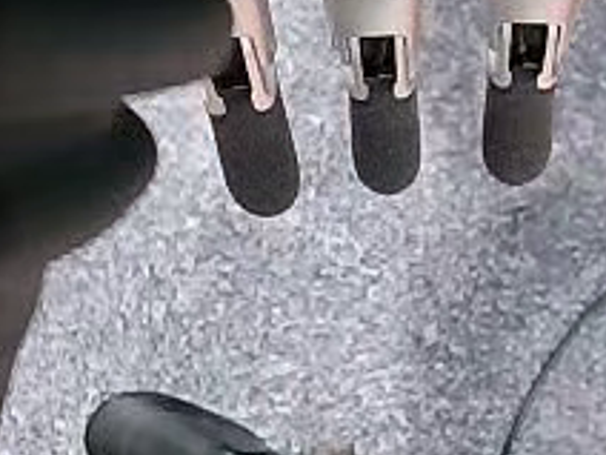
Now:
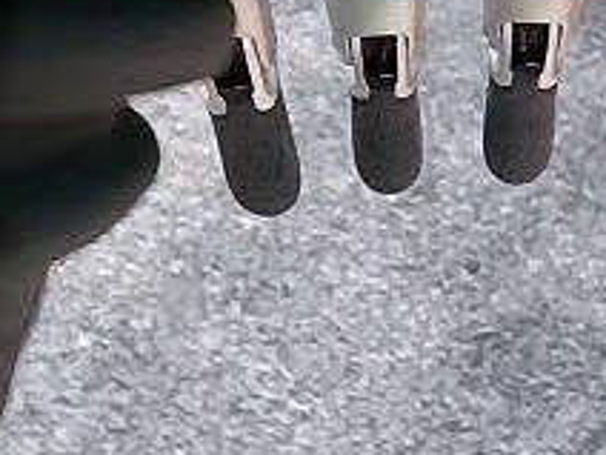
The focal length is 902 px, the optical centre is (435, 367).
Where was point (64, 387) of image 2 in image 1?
[180, 260]
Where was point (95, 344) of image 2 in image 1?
[201, 225]
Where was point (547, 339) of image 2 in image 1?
[571, 210]
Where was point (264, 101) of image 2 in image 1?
on the gripper
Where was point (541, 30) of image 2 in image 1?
on the gripper
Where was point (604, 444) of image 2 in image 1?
out of view
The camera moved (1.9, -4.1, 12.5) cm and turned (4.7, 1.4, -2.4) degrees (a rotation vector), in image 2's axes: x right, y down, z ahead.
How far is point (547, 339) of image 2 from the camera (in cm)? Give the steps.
In image 1: (571, 210)
Lens distortion: small
Without the rotation = (571, 210) rotated by (-4.7, -1.4, 2.4) degrees = (552, 291)
Disparity in y = 291 - 339 = -48 px
Pixels from centre = 291 - 367 = -76 px
Depth = (focal length * move down - pixels from centre * move ahead) / disparity = (902 * (-4.1) - (-76) * 12.5) / (-48) = (-3698.2 - (-950)) / (-48) = -2748.2 / (-48) = 57.3 cm
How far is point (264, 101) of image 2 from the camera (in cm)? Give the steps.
In image 1: it moves with the camera, so can't triangulate
Estimated depth ≈ 15.6 cm
